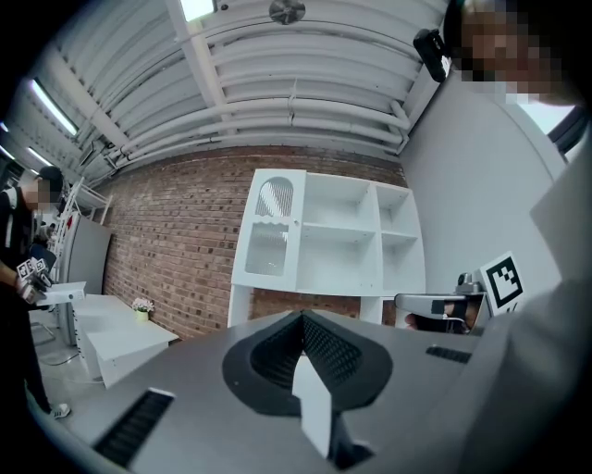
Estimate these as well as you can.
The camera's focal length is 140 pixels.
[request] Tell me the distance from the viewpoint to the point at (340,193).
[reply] Approximately 33.9 inches.
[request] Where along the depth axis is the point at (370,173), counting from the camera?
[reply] Approximately 44.5 inches.
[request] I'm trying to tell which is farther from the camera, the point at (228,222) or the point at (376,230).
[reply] The point at (228,222).
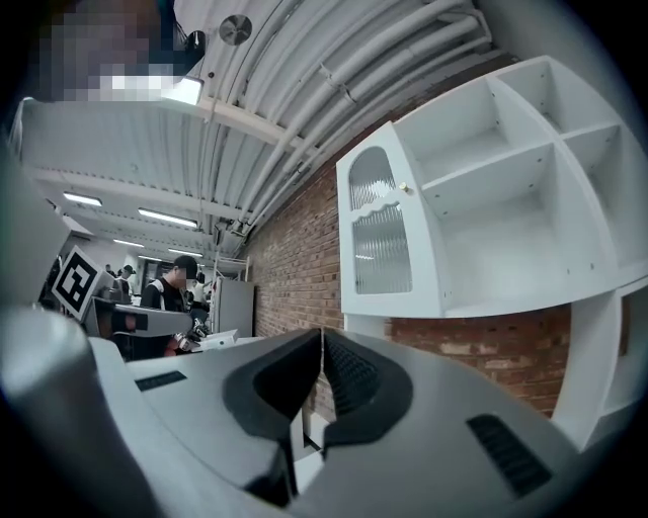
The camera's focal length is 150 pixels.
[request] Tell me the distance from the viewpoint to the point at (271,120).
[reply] Approximately 45.4 inches.
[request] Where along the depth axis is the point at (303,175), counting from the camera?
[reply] Approximately 63.3 inches.
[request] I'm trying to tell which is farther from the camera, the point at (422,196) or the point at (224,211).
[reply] The point at (224,211).
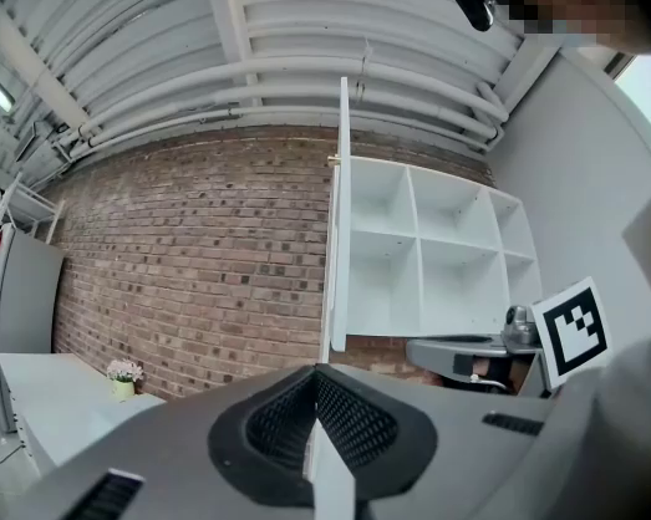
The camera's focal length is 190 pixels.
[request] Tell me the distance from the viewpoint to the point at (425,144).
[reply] Approximately 45.9 inches.
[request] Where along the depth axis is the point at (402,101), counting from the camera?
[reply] Approximately 34.4 inches.
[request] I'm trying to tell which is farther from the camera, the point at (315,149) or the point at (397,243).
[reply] The point at (315,149).
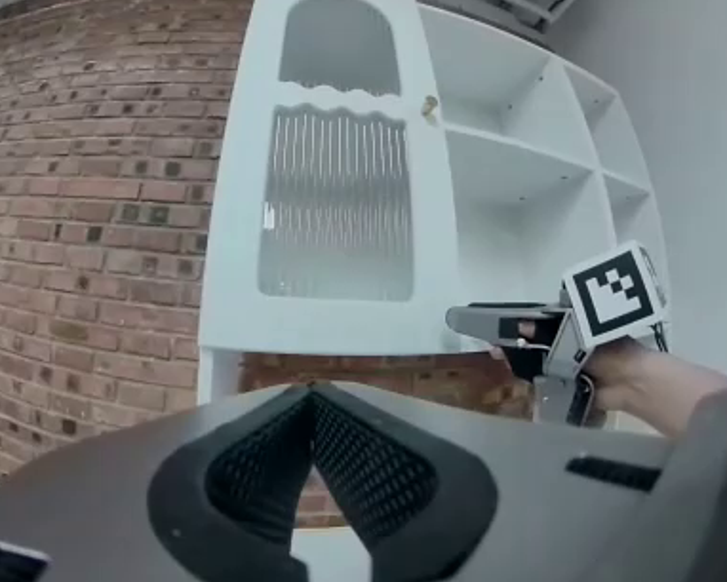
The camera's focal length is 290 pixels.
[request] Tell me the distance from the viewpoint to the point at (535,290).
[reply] Approximately 26.2 inches.
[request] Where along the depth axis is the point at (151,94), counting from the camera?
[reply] Approximately 19.7 inches.
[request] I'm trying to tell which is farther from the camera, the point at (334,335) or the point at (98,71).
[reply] The point at (98,71).
